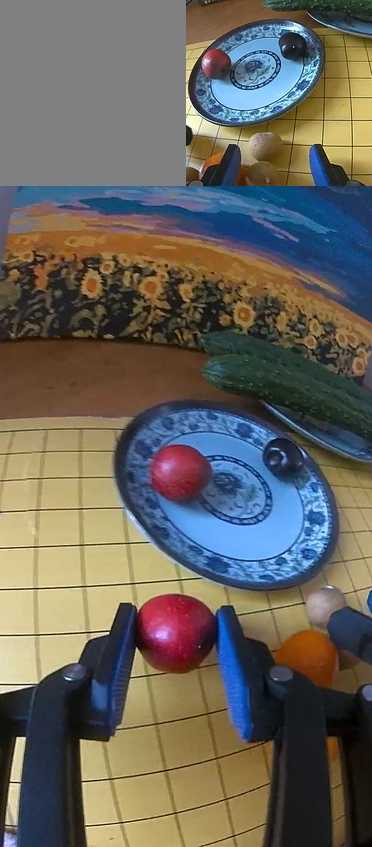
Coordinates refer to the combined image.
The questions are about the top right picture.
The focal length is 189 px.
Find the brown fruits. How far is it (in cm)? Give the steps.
Position in the image: (265, 145)
Edges: (249, 146), (282, 146)
Size in the image = 282 - 249 = 33 px
Real size ≈ 2.5 cm
Depth = focal length × real size / size in the image = 189 × 2.5 / 33 = 14.3 cm
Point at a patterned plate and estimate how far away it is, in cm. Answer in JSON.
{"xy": [251, 115], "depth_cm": 16.2}
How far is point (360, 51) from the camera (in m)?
0.184
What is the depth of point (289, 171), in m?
0.135
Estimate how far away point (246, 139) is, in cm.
15.9
